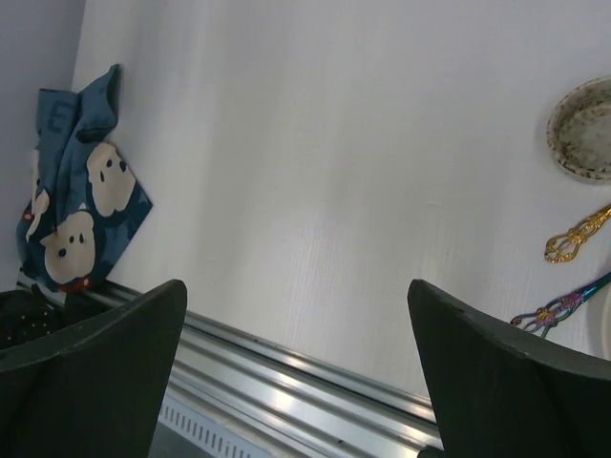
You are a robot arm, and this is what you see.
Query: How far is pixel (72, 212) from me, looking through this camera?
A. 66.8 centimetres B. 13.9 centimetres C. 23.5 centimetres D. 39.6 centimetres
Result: A
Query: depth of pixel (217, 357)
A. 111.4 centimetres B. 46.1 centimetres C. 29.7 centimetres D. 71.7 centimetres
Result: B
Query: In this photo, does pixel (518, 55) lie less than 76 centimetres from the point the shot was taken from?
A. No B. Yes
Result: B
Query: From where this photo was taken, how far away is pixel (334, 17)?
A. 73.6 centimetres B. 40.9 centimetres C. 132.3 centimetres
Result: B
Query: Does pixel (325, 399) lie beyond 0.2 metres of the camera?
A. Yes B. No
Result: A
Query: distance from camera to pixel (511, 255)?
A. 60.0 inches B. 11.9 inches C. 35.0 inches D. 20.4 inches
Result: B
